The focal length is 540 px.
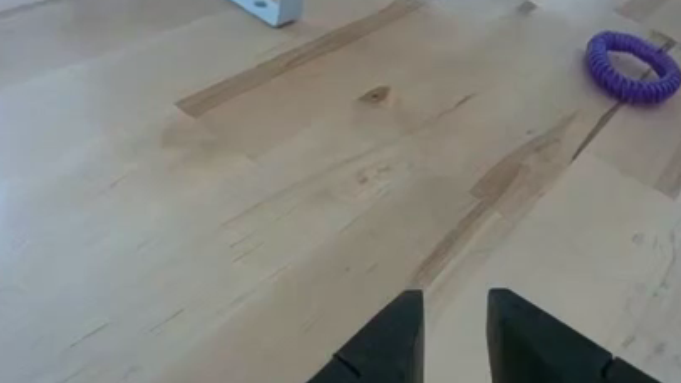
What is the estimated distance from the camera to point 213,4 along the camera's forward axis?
278 millimetres

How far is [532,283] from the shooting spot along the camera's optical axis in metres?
0.17

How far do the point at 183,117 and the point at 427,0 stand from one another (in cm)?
16.6

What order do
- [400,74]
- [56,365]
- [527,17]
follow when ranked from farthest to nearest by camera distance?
[527,17] → [400,74] → [56,365]

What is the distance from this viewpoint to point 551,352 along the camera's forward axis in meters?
0.07

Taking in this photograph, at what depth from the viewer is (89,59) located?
235 mm

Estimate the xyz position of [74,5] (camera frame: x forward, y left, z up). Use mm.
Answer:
(262, 118, 83)

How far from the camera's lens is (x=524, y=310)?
3.57 inches

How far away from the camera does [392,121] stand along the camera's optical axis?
0.23m

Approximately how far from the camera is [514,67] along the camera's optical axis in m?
0.27

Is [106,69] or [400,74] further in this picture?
[400,74]

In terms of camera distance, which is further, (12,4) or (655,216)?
(12,4)

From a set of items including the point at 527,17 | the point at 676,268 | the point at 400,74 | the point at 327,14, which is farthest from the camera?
the point at 527,17

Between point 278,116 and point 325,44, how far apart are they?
0.199 ft

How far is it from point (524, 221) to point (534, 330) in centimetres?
11.9

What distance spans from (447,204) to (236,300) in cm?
8.2

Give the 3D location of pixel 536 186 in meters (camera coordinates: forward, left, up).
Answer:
(0.208, -0.078, 0.002)

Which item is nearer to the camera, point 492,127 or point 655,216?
point 655,216

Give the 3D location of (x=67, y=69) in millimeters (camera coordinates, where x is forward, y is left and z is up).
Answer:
(228, 106, 47)

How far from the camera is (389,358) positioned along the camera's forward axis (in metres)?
0.07

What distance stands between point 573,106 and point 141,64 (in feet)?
0.64

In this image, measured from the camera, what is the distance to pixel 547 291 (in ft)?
0.56

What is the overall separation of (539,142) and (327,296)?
12.3cm
